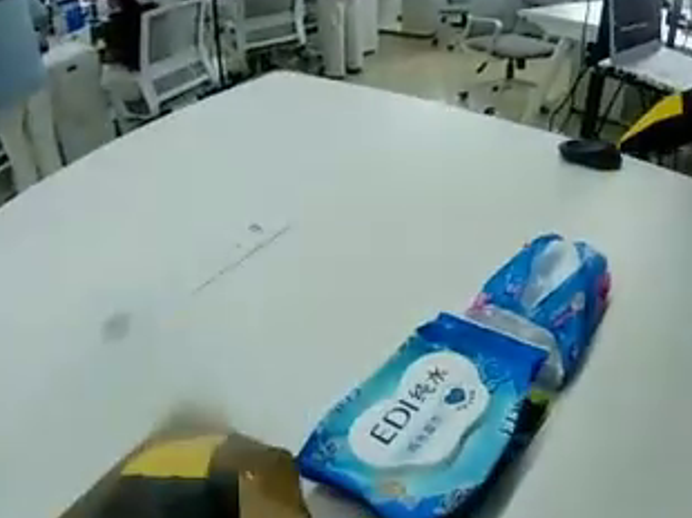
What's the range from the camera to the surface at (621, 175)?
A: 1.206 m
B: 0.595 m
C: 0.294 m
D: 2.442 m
B

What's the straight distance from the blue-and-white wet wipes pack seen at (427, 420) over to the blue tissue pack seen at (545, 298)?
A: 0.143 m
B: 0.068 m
A

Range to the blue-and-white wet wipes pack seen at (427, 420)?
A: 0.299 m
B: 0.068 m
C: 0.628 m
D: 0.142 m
A

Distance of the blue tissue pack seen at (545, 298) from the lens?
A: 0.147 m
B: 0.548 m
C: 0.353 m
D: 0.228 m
C

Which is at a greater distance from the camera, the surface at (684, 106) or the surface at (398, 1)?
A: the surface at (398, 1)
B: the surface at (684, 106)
A

